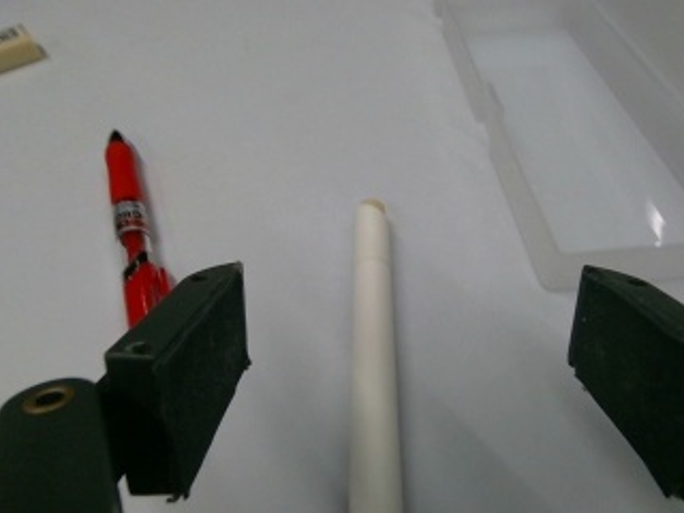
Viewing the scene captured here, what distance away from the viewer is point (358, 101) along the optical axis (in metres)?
0.23

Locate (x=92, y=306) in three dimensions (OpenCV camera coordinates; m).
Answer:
(-0.085, 0.017, 0.163)

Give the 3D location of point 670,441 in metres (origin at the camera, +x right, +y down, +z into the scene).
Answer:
(0.051, 0.029, 0.069)

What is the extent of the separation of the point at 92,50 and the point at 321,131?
0.17 m

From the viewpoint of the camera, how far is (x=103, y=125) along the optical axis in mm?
231

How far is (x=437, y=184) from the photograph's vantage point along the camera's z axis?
0.18 meters

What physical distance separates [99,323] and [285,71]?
15.7cm

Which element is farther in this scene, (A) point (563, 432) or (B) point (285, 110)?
(B) point (285, 110)

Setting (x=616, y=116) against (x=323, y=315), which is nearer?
(x=323, y=315)

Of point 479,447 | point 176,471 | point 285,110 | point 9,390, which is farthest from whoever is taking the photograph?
point 285,110

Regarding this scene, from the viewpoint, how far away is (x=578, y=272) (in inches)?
5.81

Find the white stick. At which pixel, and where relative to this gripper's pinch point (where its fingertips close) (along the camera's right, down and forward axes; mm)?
(377, 353), offset (-4, 22, 22)

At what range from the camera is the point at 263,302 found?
158mm

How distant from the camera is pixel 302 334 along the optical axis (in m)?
0.15

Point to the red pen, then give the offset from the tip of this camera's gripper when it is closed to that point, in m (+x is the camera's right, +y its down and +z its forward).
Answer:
[129, 229], offset (-0.091, -0.016, 0.060)

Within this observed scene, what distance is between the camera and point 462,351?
0.458 feet

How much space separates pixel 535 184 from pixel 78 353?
17.4 centimetres

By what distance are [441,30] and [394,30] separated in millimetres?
27

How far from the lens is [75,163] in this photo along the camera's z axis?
8.42 inches
